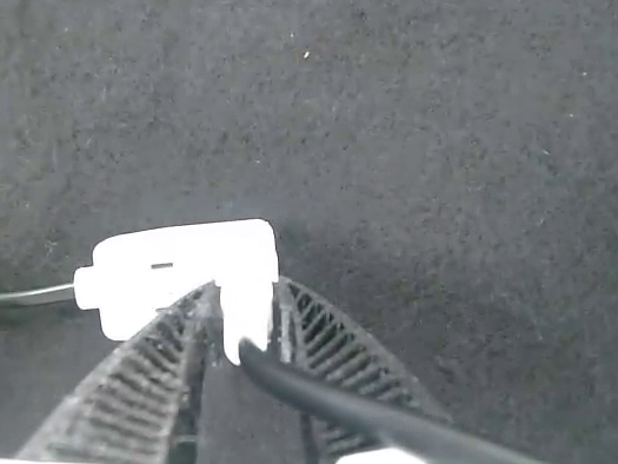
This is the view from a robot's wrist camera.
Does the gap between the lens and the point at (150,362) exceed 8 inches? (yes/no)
no
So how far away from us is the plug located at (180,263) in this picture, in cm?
approx. 13.8 centimeters
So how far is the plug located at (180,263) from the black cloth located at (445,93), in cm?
approx. 9.3 centimeters
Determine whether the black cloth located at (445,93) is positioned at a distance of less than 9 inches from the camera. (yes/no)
yes
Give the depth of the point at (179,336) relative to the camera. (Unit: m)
approx. 0.108 meters
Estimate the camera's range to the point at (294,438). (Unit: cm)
approx. 16.6 centimeters
